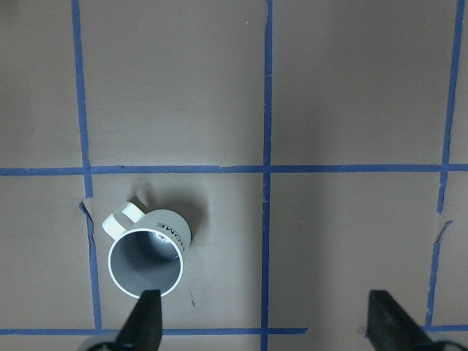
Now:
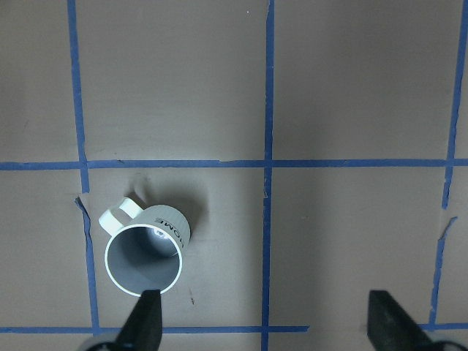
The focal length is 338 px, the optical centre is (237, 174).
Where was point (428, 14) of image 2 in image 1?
[422, 24]
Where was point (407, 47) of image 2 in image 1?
[402, 56]
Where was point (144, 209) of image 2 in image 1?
[146, 214]
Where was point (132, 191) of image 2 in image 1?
[135, 196]
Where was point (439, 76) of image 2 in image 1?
[434, 83]
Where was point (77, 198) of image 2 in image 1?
[81, 203]
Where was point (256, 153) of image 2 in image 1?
[255, 158]
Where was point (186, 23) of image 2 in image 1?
[186, 33]
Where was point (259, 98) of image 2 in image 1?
[258, 105]
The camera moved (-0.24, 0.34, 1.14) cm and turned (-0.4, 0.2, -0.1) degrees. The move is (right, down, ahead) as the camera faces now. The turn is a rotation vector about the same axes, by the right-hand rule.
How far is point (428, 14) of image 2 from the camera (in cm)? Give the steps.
Match in image 1: (422, 24)
Lens distortion: small
Without the rotation = (422, 24) rotated by (0.4, -0.2, 0.1) degrees = (421, 22)
Shift in y = 22 - 14 = 8 px, too small to triangulate
Depth by eye ~ 41.3 cm
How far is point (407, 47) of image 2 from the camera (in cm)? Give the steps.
Match in image 1: (402, 56)
Lens distortion: small
Without the rotation = (402, 56) rotated by (0.4, -0.2, 0.1) degrees = (401, 54)
Shift in y = 54 - 47 = 7 px, too small to triangulate
Depth by eye ~ 41.9 cm
